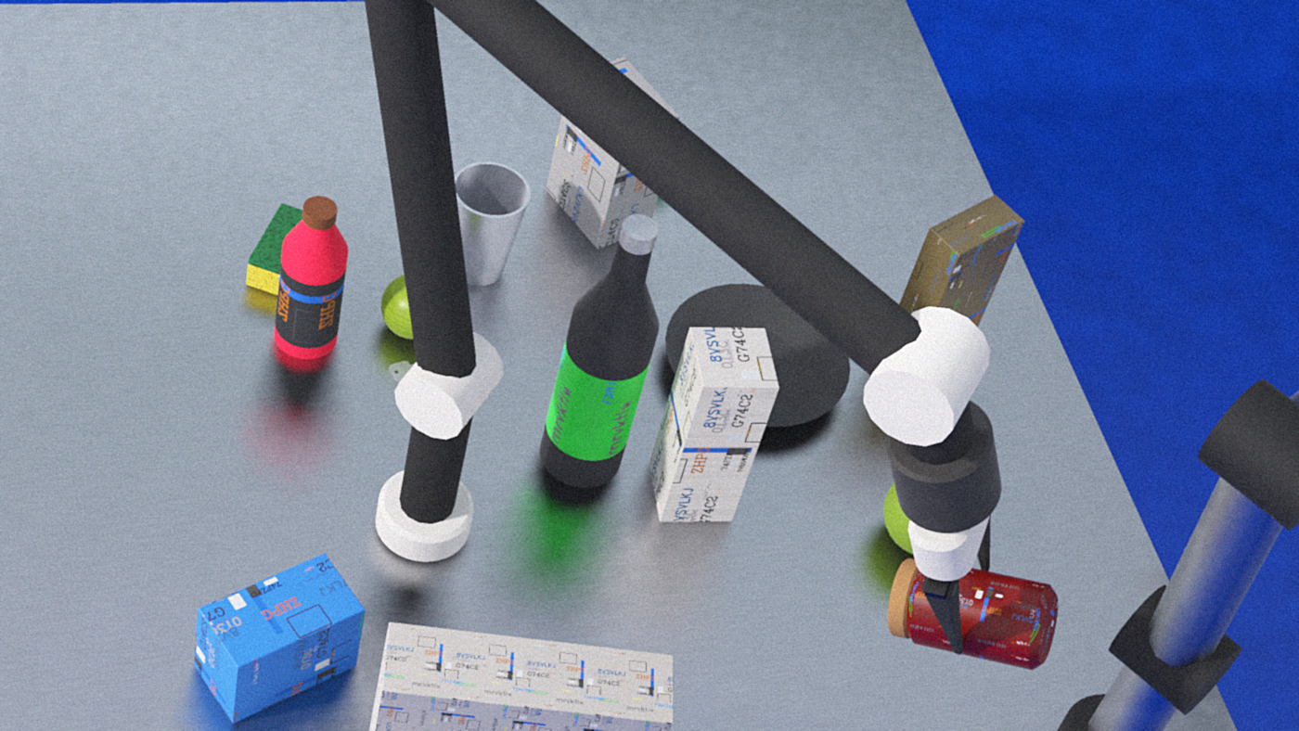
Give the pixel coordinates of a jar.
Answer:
(986,616)

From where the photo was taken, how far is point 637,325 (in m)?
1.921

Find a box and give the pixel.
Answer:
(713, 423)

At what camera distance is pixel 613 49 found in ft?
8.111

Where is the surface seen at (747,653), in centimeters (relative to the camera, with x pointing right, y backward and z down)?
(8.5, -197.7, 25.1)

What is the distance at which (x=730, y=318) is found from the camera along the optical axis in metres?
2.228

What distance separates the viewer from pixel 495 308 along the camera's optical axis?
2188 millimetres

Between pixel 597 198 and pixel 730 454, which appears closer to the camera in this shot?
pixel 730 454

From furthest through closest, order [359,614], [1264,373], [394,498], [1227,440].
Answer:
[1264,373] > [394,498] > [359,614] > [1227,440]

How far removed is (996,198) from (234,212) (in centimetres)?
73.6

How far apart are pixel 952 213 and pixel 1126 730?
69.2cm

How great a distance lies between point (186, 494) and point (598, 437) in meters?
0.363

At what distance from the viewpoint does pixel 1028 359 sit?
2280 millimetres

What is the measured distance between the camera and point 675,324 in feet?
7.180

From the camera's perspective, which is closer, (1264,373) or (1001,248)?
(1001,248)

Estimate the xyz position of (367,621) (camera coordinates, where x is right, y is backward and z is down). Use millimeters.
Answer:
(-239, -1924, 217)

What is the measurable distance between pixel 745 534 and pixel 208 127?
2.274ft

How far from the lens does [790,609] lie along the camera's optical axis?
6.619ft

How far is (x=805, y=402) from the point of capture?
217.1cm
